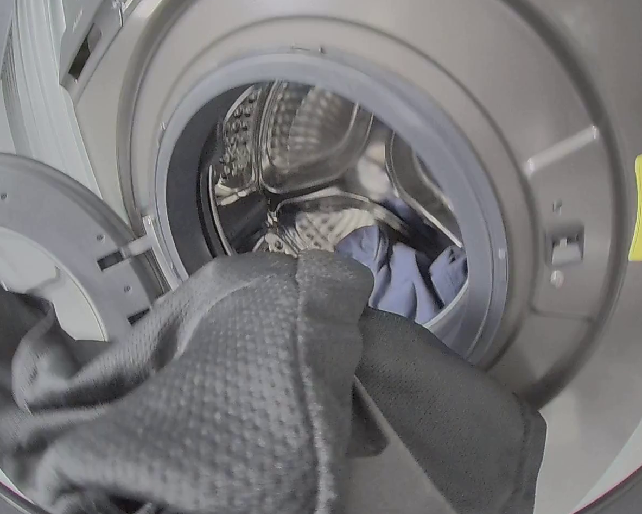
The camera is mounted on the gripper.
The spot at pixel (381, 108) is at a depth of 0.13 m.
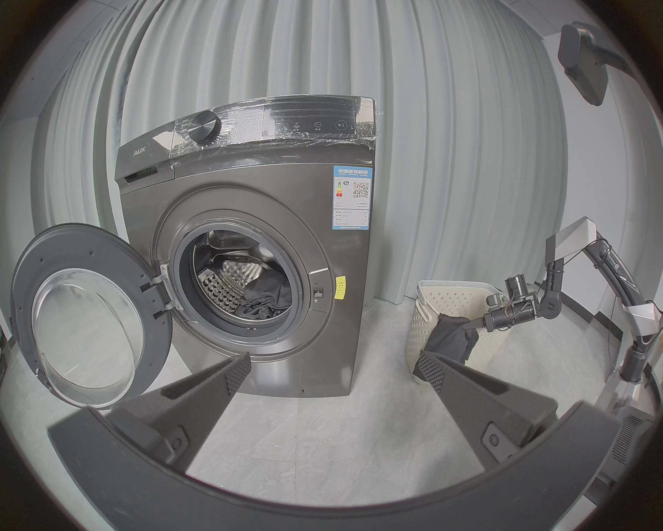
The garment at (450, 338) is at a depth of 0.43 m.
